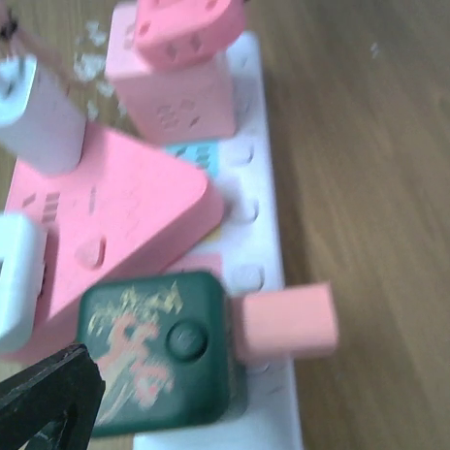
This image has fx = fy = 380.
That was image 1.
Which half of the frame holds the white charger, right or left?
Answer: Left.
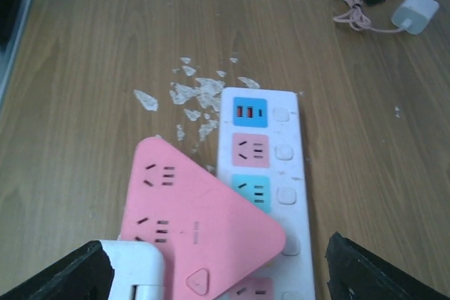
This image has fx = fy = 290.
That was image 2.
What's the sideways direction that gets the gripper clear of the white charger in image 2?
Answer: Left.
